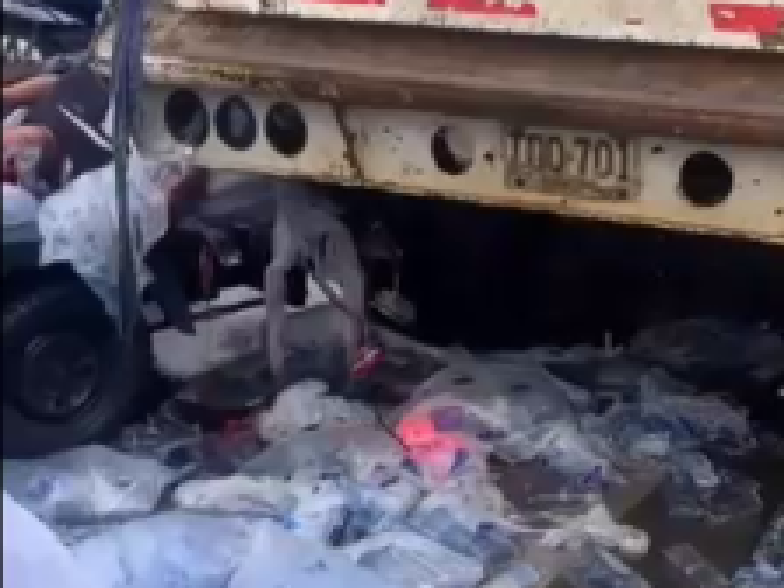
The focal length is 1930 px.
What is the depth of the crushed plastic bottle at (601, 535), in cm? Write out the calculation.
Edge pixels: (545, 529), (650, 544)
Physical size ≈ 22.8 cm
Apparent size = √((650 − 545)² + (544 − 529)²) = 106 px
Depth = focal length × physical size / apparent size = 1930 × 22.8 / 106 = 415.1 cm
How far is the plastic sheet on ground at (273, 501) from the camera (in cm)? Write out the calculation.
Edge pixels: (180, 484), (346, 522)
Physical size ≈ 36.7 cm
Apparent size = √((346 − 180)² + (522 − 484)²) = 170 px
Depth = focal length × physical size / apparent size = 1930 × 36.7 / 170 = 416.7 cm
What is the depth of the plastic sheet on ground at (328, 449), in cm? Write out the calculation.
Edge pixels: (242, 467), (410, 467)
Physical size ≈ 38.7 cm
Apparent size = 410 − 242 = 168 px
Depth = focal length × physical size / apparent size = 1930 × 38.7 / 168 = 444.6 cm
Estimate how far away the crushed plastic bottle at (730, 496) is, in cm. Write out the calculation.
Edge pixels: (704, 499), (764, 499)
Physical size ≈ 13.7 cm
Apparent size = 764 − 704 = 60 px
Depth = focal length × physical size / apparent size = 1930 × 13.7 / 60 = 440.7 cm
